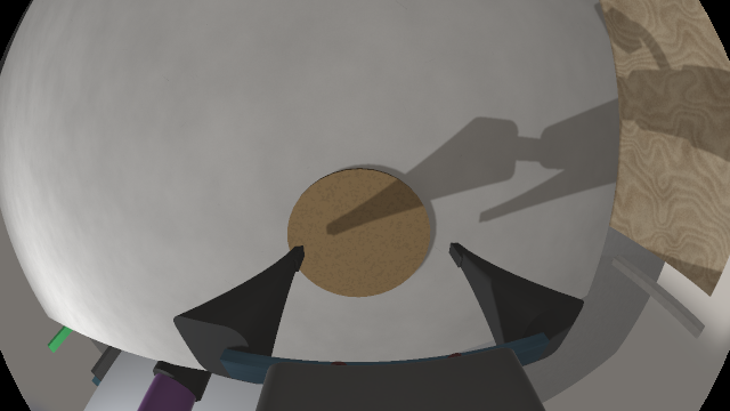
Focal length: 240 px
How far is the coaster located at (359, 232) laterally from where the fingertips are (centimetres)? Roughly is fine. Best guess: 1cm to the left.
Should the hand be moved left or right to match up with point (408, 328)? Hmm, right.
I need the offset from my fingertips to point (461, 296) along my own left/right, up/down and forward/back axes. [centimetres] Roughly is fine. 7cm to the right, 6cm down and 2cm forward, gripper frame.
In the wrist camera image, what side-to-side and up-down translation aligns the tool tip with point (113, 273) (centimetres)? Roughly is fine. About 30cm to the left and 6cm down.
